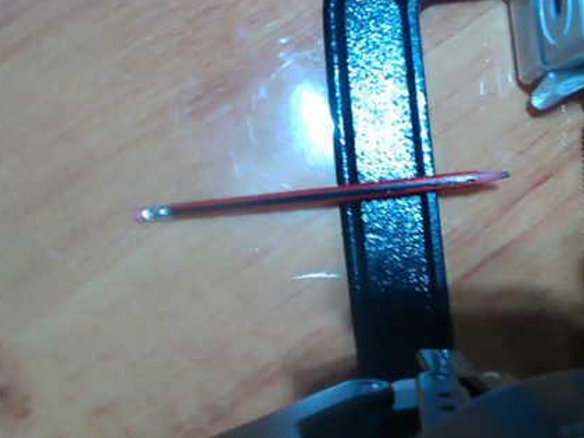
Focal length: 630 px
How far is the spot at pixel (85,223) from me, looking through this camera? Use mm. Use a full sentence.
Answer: The spot at pixel (85,223) has a depth from the camera of 315mm.
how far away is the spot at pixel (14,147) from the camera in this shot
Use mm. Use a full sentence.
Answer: The distance between the lens and the spot at pixel (14,147) is 317mm.
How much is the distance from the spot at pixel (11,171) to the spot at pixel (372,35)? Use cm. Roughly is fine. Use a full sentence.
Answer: The 3D distance between the spot at pixel (11,171) and the spot at pixel (372,35) comes to 19cm.
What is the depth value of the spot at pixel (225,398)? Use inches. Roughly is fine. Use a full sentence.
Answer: The estimated depth of the spot at pixel (225,398) from the camera is 12in.
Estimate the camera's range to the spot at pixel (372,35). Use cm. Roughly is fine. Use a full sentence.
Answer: The range from the camera to the spot at pixel (372,35) is 29cm.
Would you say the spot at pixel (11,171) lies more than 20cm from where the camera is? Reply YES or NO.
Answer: YES.
